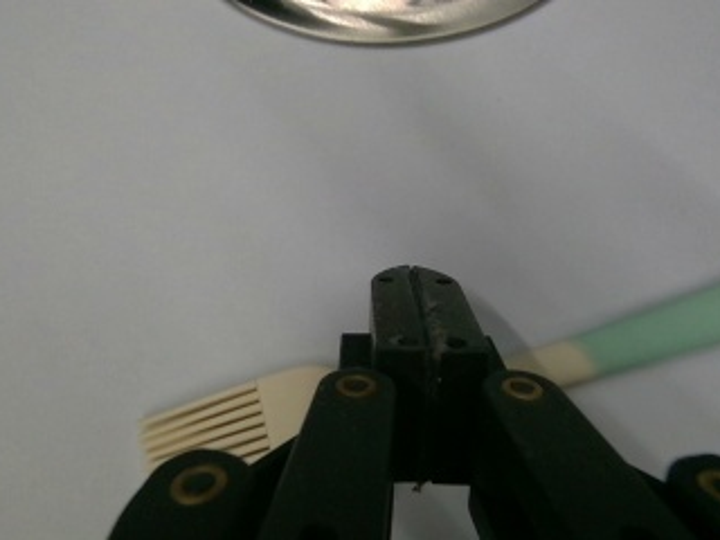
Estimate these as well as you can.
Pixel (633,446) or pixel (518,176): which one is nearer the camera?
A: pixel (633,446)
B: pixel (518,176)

A

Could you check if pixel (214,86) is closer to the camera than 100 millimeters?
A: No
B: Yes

A

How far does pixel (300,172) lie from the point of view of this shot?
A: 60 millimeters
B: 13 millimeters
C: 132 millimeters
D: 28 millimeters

C

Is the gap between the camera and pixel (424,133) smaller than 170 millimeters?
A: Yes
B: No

A

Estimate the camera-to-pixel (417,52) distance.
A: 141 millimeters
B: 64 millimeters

A

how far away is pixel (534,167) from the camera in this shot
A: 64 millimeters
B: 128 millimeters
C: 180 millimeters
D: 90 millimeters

B

